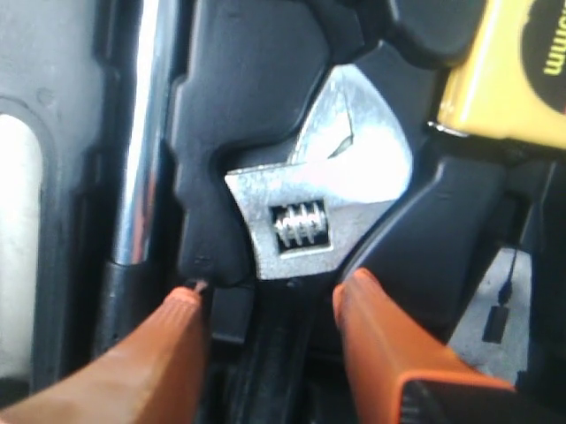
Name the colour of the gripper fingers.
Orange.

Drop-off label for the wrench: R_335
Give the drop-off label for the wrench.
The drop-off label for the wrench is R_335.

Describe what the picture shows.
An orange two-fingered gripper is positioned over an adjustable wrench in a black moulded tool case, with a yellow tape measure and other tools around it.

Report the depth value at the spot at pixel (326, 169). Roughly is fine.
103 millimeters

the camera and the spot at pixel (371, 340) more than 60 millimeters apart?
Yes

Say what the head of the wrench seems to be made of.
Shiny metal, probably steel.

